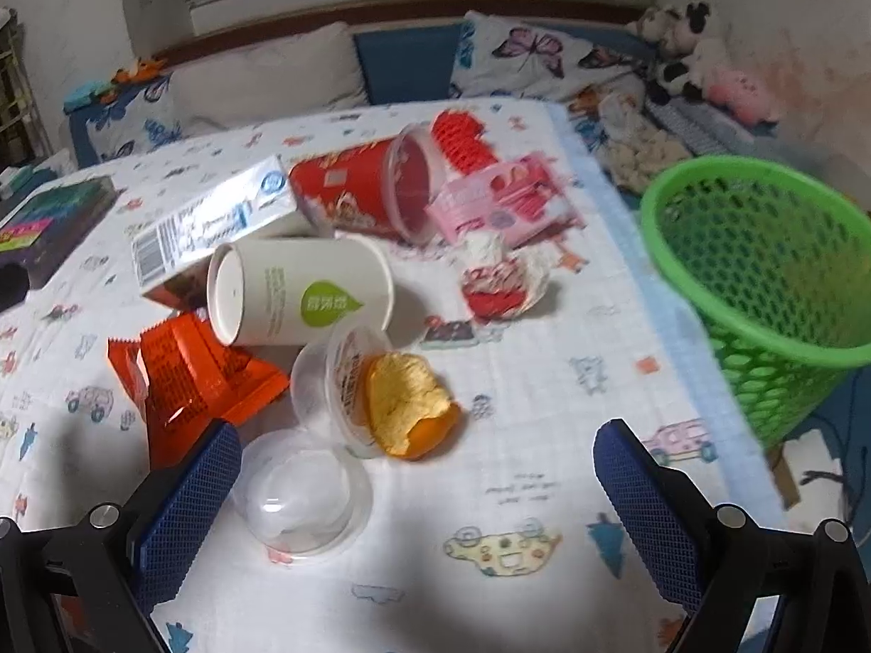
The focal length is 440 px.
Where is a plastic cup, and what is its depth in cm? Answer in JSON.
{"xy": [376, 188], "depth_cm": 30.3}
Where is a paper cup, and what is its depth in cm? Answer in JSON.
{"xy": [273, 291], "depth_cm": 19.6}
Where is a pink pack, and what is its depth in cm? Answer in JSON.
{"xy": [514, 198], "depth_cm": 32.7}
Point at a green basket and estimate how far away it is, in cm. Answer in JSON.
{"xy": [755, 224], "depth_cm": 37.2}
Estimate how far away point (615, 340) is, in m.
0.251
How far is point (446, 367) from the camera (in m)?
0.250
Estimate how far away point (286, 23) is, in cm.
136.8
